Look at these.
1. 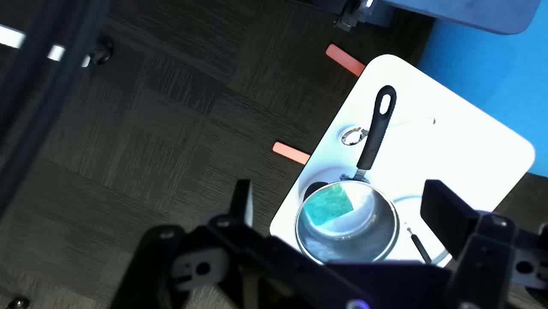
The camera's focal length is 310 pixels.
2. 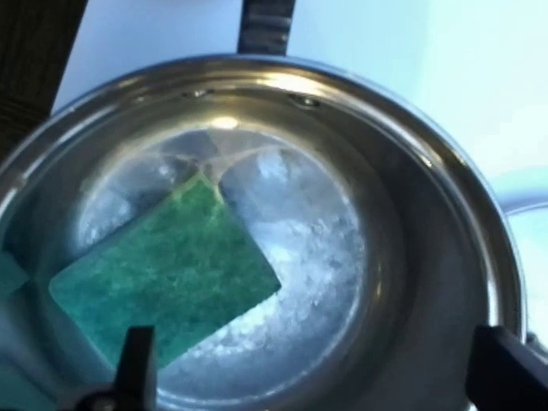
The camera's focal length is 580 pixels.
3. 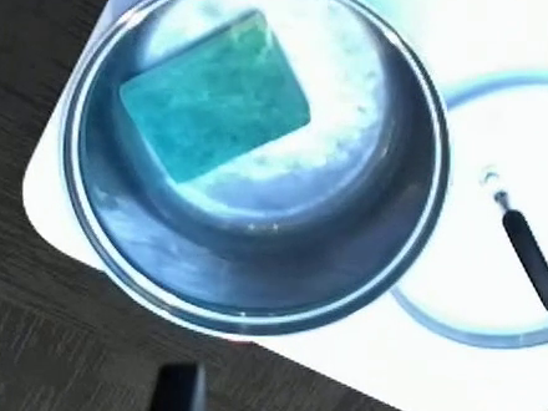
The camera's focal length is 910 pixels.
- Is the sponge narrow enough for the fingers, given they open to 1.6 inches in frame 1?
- No.
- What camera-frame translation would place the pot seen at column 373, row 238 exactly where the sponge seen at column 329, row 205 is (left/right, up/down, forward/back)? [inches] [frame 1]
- Left by 3.1 inches / up by 2.3 inches / forward by 1.0 inches.
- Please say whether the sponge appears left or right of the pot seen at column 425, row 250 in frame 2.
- Left.
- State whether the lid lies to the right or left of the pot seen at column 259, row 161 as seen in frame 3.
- Right.
